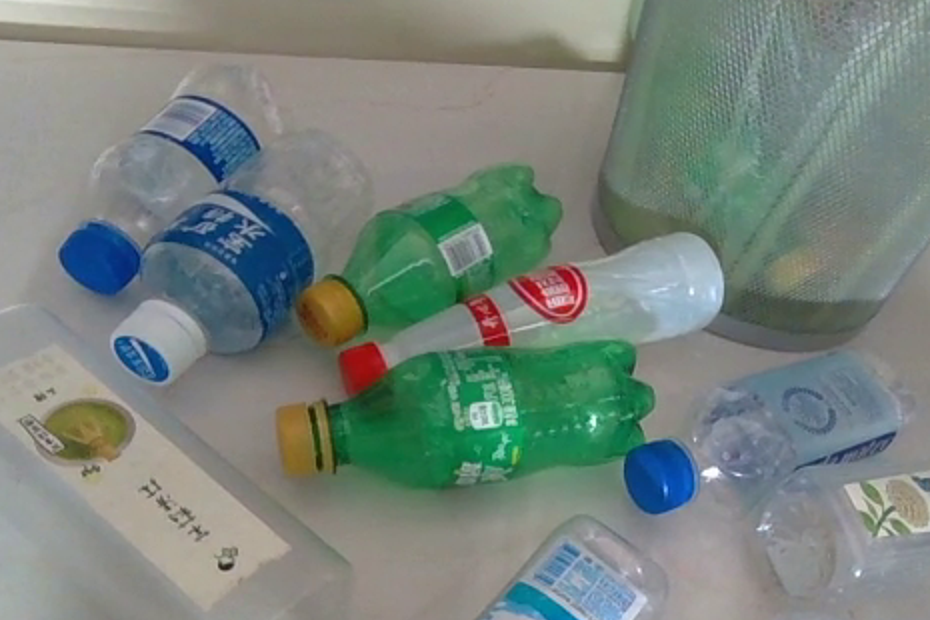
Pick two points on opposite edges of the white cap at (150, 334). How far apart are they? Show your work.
Physical size ≈ 2.9 cm
Opposite edges: (131, 315), (184, 368)
Size in pixels = sqrt((184 - 131)^2 + (368 - 315)^2) = 75 px
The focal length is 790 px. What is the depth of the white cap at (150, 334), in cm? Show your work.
Distance from the camera = focal length * physical size / size in pixels = 790 * 2.9 / 75 = 30.5 cm
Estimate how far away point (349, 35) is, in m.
0.61
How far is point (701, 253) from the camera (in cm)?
42.2
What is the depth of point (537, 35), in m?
0.67
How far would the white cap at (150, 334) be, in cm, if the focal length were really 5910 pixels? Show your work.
Distance from the camera = focal length * physical size / size in pixels = 5910 * 2.9 / 75 = 228.5 cm
